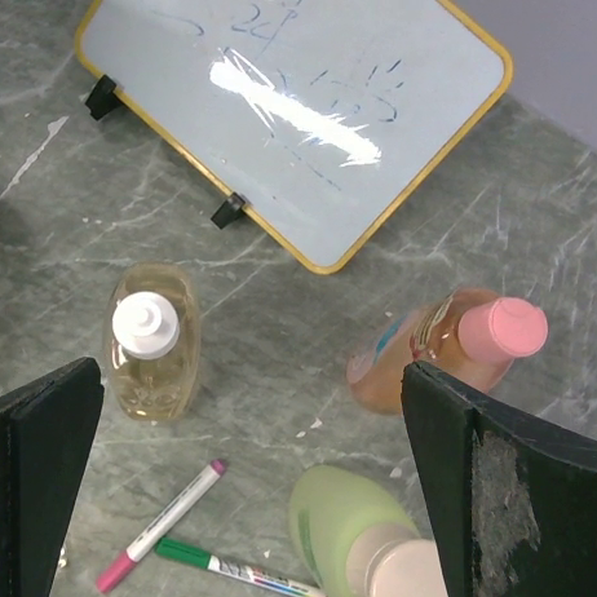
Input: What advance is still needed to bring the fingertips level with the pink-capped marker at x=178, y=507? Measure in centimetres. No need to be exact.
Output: 4 cm
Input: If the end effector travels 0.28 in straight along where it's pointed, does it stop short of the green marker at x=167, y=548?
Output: yes
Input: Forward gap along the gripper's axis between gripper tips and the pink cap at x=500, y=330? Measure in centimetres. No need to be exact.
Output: 6 cm
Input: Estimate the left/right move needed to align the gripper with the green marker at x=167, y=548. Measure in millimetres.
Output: left 74 mm
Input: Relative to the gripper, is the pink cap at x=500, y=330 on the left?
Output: no
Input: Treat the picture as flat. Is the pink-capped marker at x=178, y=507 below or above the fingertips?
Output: below
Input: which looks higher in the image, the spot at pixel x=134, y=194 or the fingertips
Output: the spot at pixel x=134, y=194
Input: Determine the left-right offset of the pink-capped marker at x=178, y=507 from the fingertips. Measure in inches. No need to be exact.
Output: left 3 in
